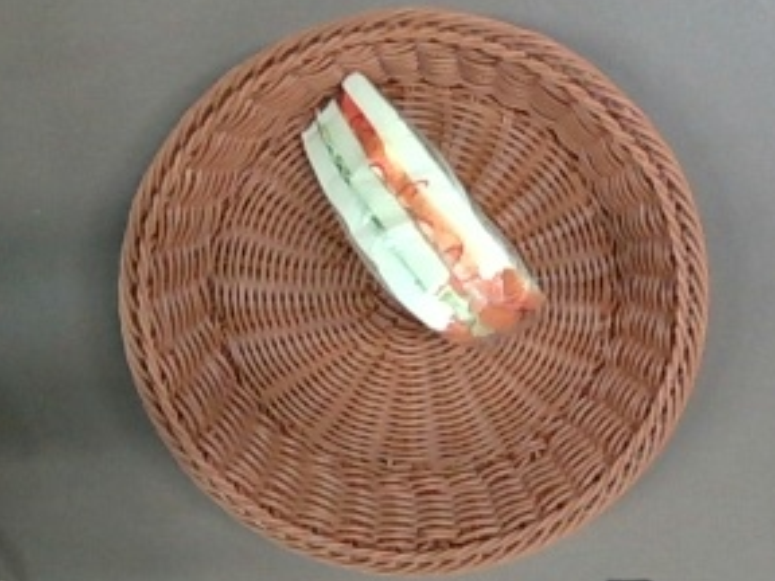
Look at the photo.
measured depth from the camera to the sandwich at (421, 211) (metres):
0.470
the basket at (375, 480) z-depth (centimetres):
58.8
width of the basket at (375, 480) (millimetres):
296
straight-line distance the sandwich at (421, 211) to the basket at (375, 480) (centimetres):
19.0
